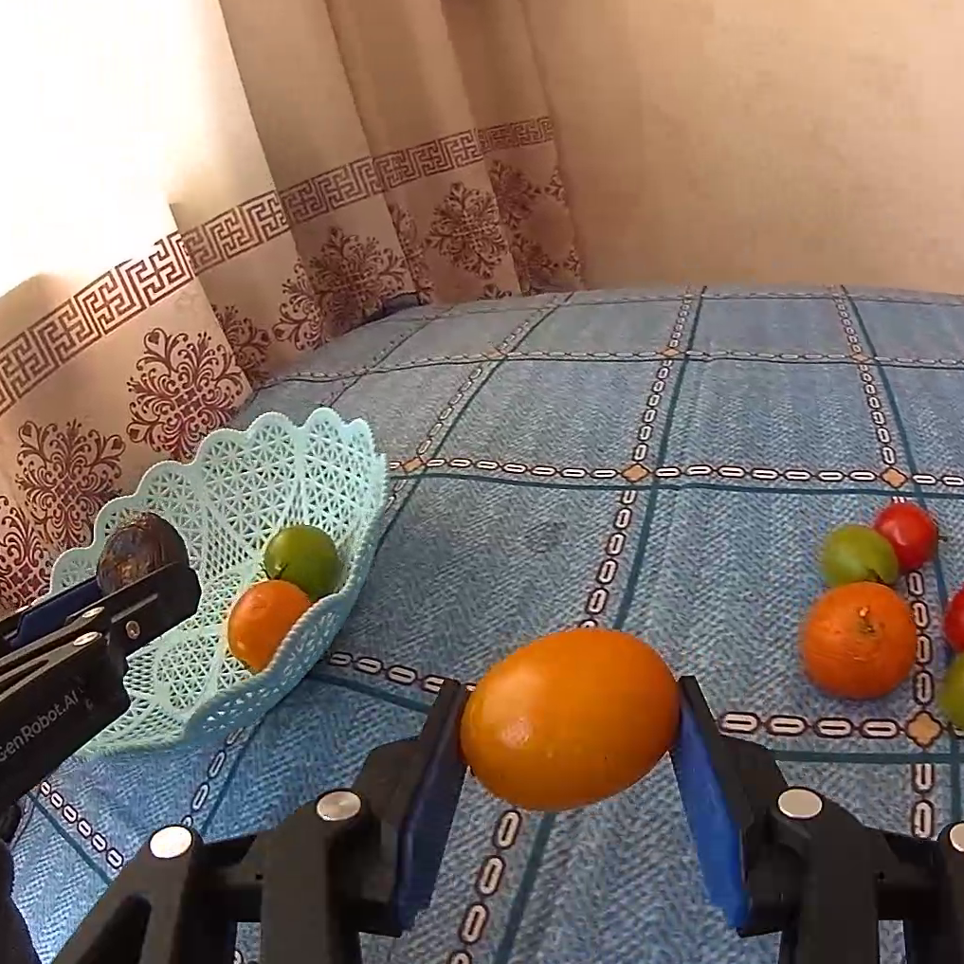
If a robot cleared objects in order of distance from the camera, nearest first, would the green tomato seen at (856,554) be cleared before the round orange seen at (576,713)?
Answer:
no
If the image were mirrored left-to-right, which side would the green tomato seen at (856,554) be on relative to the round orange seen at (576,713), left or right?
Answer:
left
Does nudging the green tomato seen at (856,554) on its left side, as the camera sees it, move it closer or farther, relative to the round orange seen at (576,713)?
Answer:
farther
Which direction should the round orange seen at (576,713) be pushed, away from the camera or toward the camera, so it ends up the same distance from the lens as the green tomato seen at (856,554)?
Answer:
away from the camera
